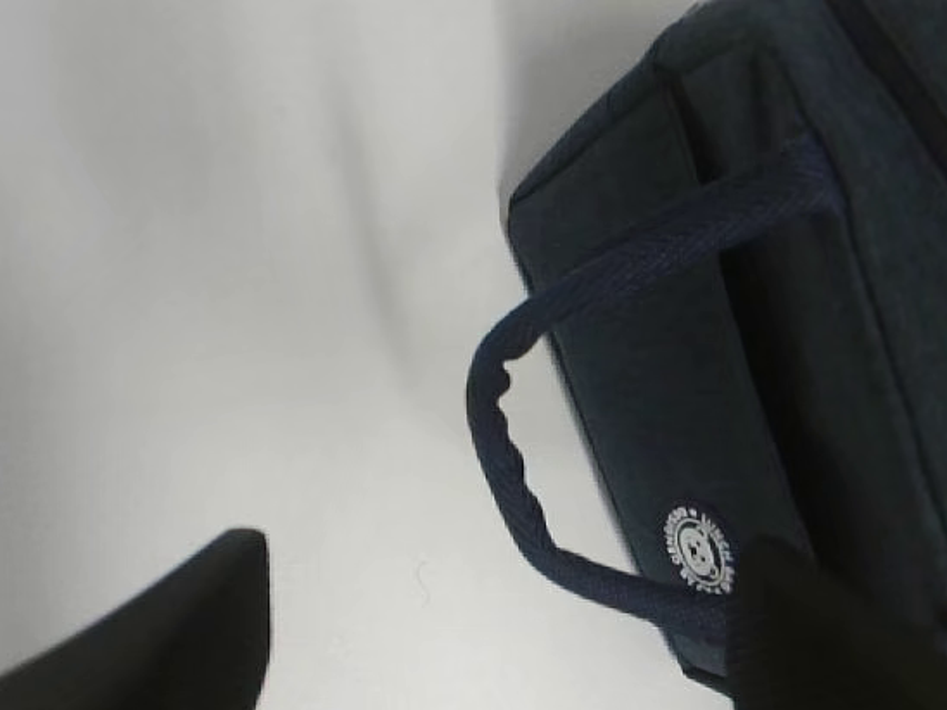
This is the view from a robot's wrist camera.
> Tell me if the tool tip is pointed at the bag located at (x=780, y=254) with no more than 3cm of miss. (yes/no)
no
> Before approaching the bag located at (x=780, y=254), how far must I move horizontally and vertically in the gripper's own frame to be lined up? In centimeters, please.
right: 7, then up: 3
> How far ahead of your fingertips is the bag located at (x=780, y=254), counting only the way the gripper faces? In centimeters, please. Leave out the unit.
11
